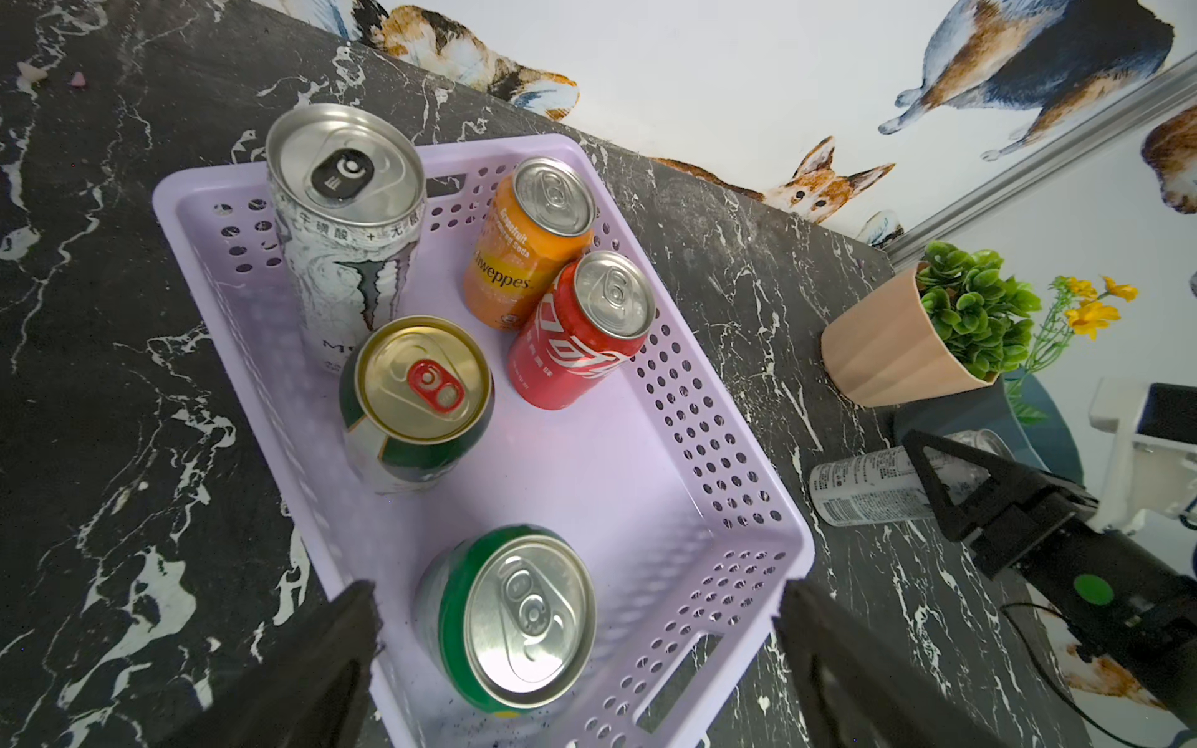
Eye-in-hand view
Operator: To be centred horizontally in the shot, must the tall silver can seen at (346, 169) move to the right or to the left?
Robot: right
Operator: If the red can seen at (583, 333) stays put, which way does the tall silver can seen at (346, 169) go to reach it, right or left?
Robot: right
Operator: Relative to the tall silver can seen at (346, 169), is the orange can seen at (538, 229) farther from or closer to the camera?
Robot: farther
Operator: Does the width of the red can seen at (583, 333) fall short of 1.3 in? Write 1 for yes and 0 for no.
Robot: 0
